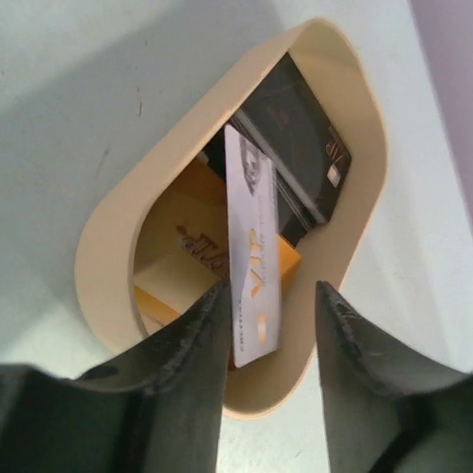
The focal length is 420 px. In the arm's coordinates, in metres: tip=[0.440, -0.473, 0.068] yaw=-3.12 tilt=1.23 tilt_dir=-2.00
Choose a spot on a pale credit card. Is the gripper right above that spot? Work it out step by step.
Pale credit card: pixel (248, 167)
Going straight down, the gripper lands at: (245, 289)
Offset right in the image ≈ 0.005 m
Offset up in the image ≈ 0.049 m
Image right, in the arm's axes = (cos(yaw), sin(yaw)) = (cos(-3.12), sin(-3.12)) = (-1.000, -0.022)
Image up, in the arm's axes = (-sin(yaw), cos(yaw)) = (0.022, -1.000)
Move = offset right * image right + offset up * image up = 0.005 * (-1.000, -0.022) + 0.049 * (0.022, -1.000) = (-0.004, -0.049) m
Goal = tip + move = (0.440, -0.473) + (-0.004, -0.049) = (0.436, -0.522) m
Length of the move = sqrt((-0.004)^2 + (-0.049)^2) = 0.049 m
Lined up (within 0.02 m)? 0.049 >= 0.02, so no
